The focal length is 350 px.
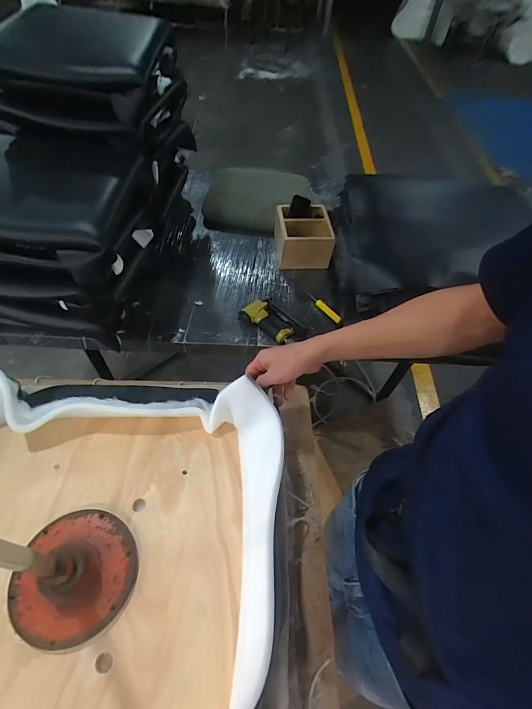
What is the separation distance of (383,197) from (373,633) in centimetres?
112.9

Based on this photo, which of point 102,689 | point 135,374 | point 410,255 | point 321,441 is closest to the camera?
point 102,689

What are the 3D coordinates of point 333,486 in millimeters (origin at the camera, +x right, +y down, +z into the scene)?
(264, 514, 1364)

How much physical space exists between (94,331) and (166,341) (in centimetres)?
21.1

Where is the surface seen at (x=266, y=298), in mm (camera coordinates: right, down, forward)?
(3, -193, 1213)

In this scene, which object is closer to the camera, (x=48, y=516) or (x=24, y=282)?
(x=48, y=516)

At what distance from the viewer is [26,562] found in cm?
32.7

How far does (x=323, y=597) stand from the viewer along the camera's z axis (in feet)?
1.607

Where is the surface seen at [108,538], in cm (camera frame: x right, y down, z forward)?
(-20.6, 24.2, 45.8)

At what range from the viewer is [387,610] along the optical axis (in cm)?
38.5

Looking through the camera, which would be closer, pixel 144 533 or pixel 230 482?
pixel 144 533

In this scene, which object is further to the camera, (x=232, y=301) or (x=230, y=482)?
(x=232, y=301)

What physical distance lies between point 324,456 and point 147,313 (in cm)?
88.6

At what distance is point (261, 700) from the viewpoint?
13.77 inches

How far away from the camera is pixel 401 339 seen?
1.505 feet

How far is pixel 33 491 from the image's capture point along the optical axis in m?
0.503

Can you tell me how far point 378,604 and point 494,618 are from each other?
200 mm

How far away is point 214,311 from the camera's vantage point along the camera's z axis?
1196 mm

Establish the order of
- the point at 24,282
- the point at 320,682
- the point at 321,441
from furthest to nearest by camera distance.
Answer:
the point at 321,441, the point at 24,282, the point at 320,682

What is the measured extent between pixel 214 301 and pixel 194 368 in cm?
91.0

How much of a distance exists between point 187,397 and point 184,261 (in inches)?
33.36

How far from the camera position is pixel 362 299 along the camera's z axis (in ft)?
3.116

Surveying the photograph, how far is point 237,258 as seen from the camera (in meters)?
1.335
